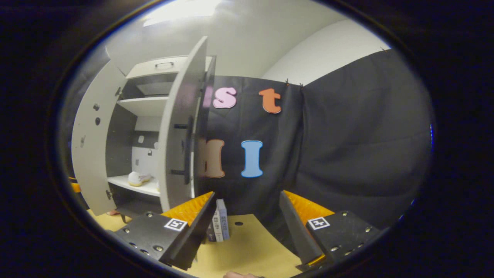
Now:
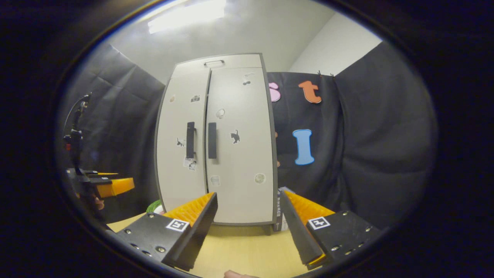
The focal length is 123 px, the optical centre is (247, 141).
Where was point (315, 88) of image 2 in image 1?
[277, 97]
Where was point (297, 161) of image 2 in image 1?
[243, 173]
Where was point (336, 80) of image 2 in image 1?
[304, 91]
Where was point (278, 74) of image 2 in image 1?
[241, 79]
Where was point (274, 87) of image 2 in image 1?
[232, 92]
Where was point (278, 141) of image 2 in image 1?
[224, 150]
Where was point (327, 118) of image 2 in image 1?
[284, 131]
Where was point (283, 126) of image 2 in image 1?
[231, 135]
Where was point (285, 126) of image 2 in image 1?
[234, 135]
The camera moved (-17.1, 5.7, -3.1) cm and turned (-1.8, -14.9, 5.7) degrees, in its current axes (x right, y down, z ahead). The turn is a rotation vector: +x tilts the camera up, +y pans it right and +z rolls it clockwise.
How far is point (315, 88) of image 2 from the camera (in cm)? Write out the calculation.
Match in image 1: (277, 97)
Lens distortion: too large to triangulate
Depth: about 93.5 cm
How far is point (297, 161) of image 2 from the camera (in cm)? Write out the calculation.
Match in image 1: (243, 173)
Lens distortion: too large to triangulate
Depth: about 91.1 cm
